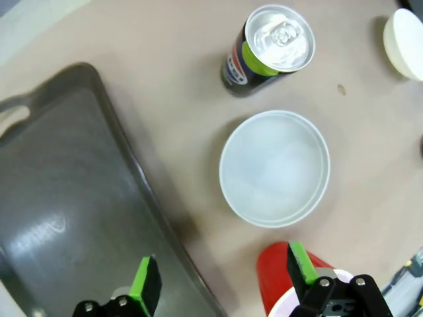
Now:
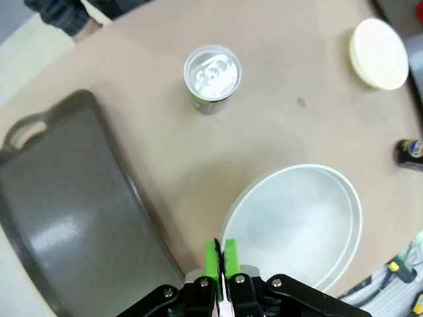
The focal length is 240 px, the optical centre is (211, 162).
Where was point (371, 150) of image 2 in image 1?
[402, 144]
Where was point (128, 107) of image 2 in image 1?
[139, 86]
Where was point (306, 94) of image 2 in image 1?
[345, 80]
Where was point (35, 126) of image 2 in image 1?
[16, 112]
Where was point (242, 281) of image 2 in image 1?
on the gripper
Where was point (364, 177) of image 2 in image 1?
[396, 172]
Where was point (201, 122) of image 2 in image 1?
[233, 106]
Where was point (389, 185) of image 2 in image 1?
[416, 181]
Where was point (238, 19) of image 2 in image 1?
out of view
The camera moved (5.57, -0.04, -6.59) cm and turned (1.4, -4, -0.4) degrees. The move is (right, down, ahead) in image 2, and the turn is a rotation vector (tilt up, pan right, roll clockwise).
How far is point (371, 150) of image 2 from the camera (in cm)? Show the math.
Same point in image 1: (402, 144)
Lens distortion: too large to triangulate
Depth ≈ 33.3 cm
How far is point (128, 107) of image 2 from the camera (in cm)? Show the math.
Same point in image 1: (139, 86)
Lens distortion: too large to triangulate
Depth ≈ 31.5 cm
